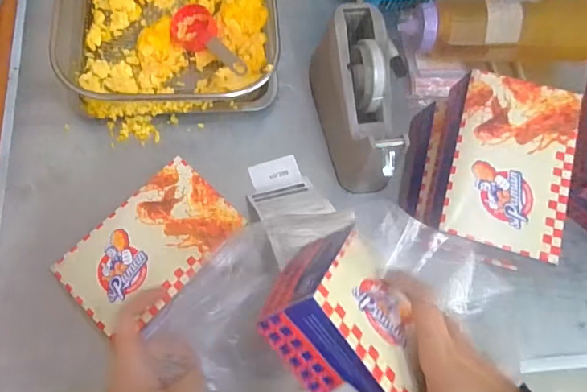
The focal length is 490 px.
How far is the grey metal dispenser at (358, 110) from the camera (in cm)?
58.3
